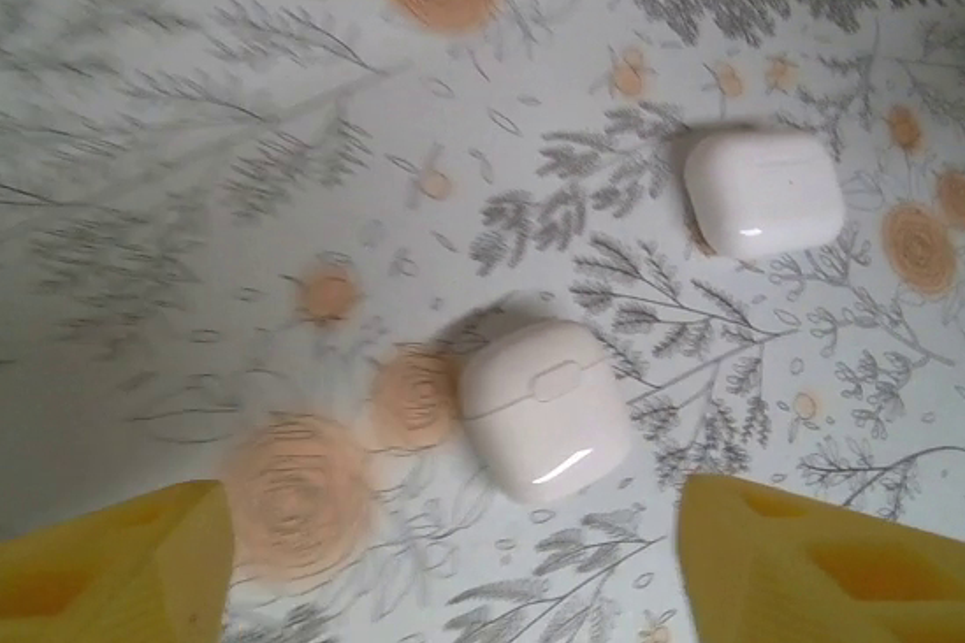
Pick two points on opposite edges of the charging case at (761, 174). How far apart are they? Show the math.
Real span ≈ 4.2 cm
Edge pixels: (753, 132), (776, 251)
Span in the image = √((776 − 753)² + (251 − 132)²) = 121 px
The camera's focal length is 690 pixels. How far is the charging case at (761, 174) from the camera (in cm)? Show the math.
Depth = focal length × real span / span in the image = 690 × 4.2 / 121 = 24.0 cm
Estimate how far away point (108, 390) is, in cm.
16.6
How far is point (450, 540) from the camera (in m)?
0.183
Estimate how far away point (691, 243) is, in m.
0.238
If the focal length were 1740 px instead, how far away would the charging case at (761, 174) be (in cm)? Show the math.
Depth = focal length × real span / span in the image = 1740 × 4.2 / 121 = 60.4 cm
